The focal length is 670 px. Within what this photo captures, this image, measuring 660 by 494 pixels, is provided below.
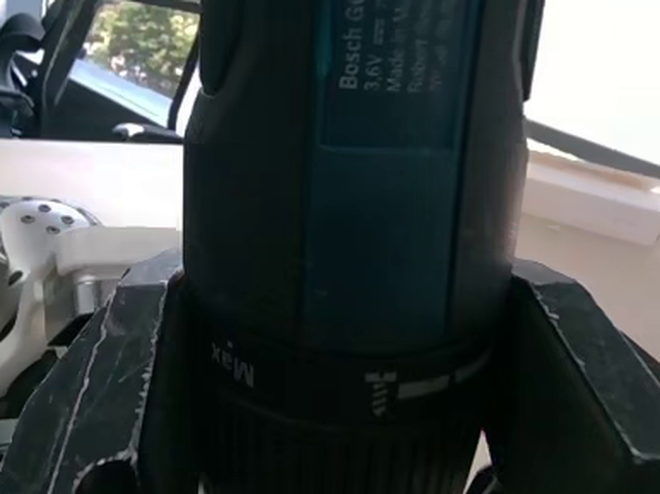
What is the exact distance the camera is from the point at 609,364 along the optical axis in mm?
67

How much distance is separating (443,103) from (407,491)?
0.148 ft

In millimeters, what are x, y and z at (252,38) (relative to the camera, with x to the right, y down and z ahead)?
(-7, -20, 62)

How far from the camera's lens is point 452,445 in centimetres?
8.1

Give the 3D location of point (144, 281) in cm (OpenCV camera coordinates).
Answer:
(-2.2, 0.4, 7.8)

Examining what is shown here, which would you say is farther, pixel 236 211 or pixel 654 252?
pixel 654 252

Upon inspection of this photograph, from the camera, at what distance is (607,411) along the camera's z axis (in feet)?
0.20

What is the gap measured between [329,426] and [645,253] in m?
0.69

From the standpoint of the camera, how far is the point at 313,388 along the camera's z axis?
73 millimetres

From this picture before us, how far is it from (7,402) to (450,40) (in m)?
0.21

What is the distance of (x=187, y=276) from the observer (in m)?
0.08

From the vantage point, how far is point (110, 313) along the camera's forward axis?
73 millimetres

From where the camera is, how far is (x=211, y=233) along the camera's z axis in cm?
7.2

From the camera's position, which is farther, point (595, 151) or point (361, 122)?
point (595, 151)

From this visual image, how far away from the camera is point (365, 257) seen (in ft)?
0.22

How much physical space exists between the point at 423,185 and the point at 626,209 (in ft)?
2.30

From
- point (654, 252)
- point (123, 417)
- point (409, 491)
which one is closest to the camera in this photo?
point (123, 417)

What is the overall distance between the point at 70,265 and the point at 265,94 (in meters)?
0.18

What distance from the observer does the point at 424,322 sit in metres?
0.07

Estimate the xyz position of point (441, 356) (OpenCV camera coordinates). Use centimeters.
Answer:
(1.2, 1.1, 7.3)

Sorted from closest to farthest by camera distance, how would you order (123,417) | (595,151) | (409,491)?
1. (123,417)
2. (409,491)
3. (595,151)
